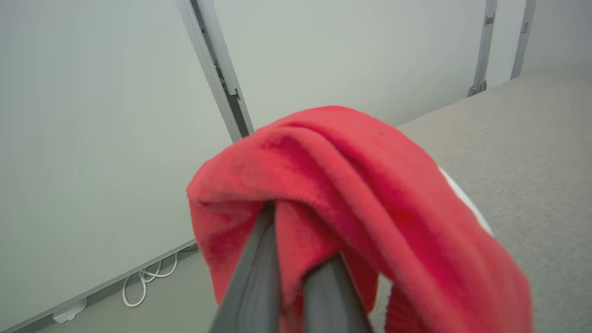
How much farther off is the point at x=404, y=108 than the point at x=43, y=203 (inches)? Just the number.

14.0

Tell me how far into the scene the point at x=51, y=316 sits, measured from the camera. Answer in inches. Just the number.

28.2

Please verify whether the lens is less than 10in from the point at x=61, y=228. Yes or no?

no

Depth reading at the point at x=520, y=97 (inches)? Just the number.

21.0

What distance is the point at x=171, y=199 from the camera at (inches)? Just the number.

27.1

